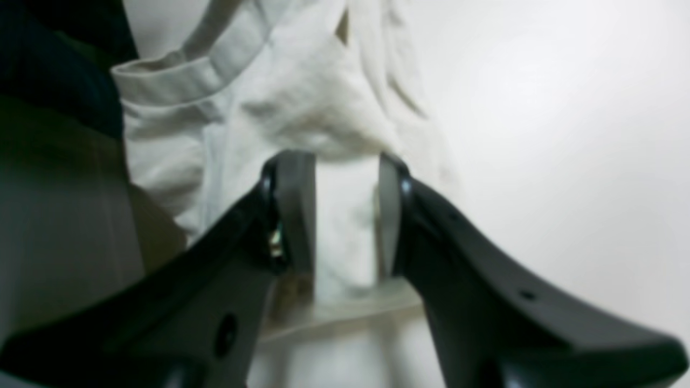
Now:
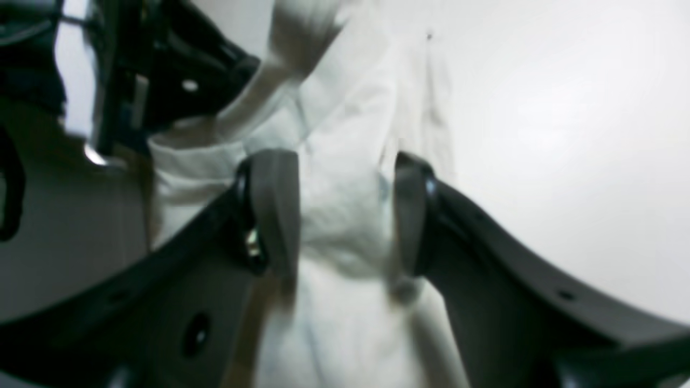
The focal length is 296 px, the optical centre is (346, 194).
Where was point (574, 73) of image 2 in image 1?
out of view
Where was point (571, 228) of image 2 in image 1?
[538, 125]
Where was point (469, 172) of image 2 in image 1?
[440, 86]
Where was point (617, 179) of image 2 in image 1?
[579, 73]
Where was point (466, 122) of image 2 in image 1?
[434, 38]
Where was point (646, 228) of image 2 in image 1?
[608, 115]
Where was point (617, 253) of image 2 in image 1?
[582, 142]
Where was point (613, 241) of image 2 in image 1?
[578, 132]
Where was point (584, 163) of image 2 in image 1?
[548, 62]
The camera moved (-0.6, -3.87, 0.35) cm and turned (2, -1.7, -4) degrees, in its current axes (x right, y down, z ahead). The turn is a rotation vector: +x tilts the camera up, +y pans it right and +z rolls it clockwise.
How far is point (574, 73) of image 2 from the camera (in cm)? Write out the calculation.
Match in image 1: out of view, so can't triangulate
Depth by eye ~ 15.0 cm
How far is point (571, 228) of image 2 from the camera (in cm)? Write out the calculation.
Match in image 1: (538, 125)
Lens distortion: small
With the camera's turn undone = (538, 125) rotated by (-2, 1.7, 4) degrees = (553, 149)
Shift in y = 149 - 228 = -79 px
Pixels from centre = 149 - 194 = -45 px
Depth = (focal length * move down - pixels from centre * move ahead) / shift = (296 * (-3.87) - (-45) * 0.35) / (-79) = (-1145.52 - (-15.75)) / (-79) = -1129.77 / (-79) = 14.3 cm
